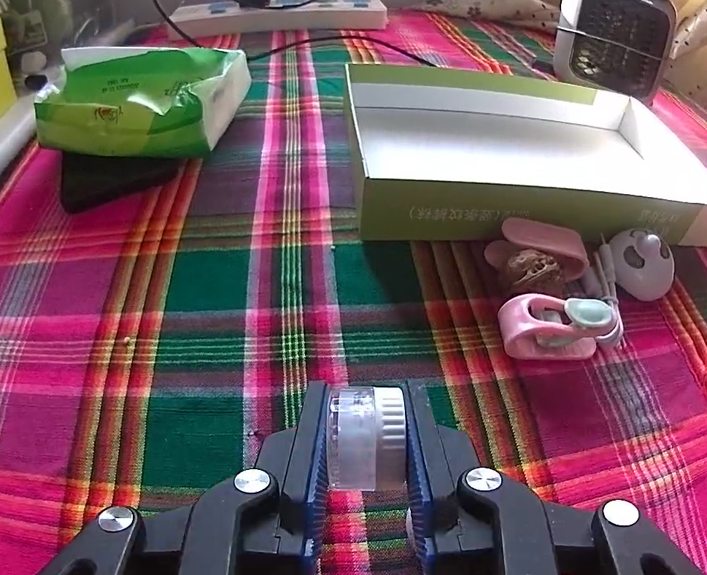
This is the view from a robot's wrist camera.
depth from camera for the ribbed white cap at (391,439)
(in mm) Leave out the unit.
97
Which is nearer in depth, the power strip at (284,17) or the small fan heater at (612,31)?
small fan heater
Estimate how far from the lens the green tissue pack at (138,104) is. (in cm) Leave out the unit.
21.1
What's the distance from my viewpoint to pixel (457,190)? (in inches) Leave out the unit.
7.5
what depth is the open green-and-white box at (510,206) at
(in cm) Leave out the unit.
19.8
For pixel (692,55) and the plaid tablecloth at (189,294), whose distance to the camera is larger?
pixel (692,55)
